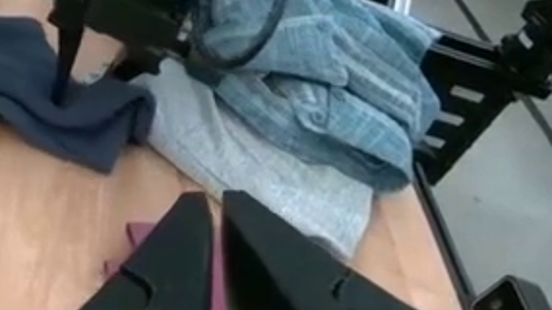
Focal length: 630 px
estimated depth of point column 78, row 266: 0.39 m
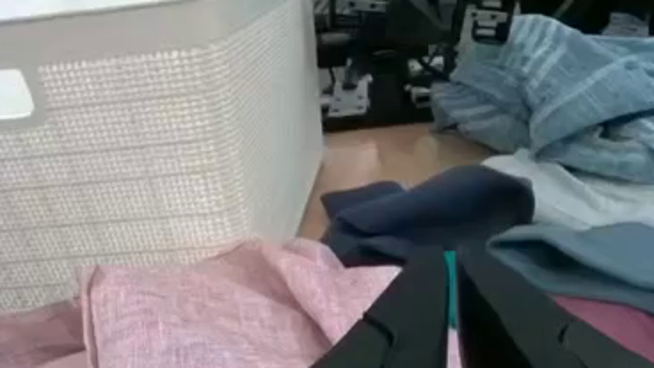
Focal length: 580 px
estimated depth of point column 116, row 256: 0.37 m
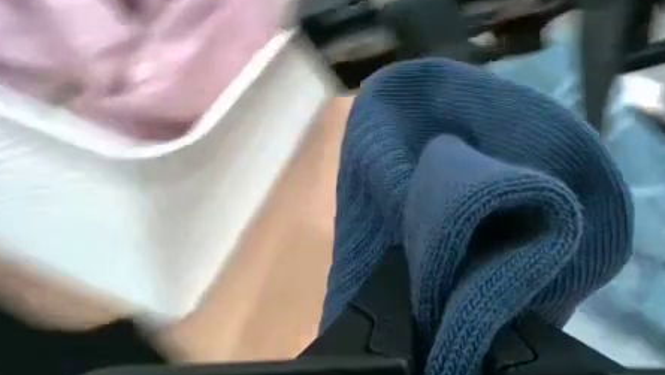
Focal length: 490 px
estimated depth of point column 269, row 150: 0.34 m
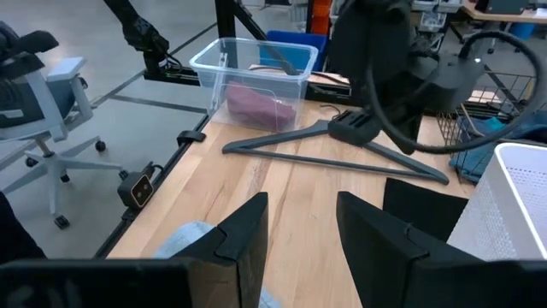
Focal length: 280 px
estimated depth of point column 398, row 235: 0.07 m
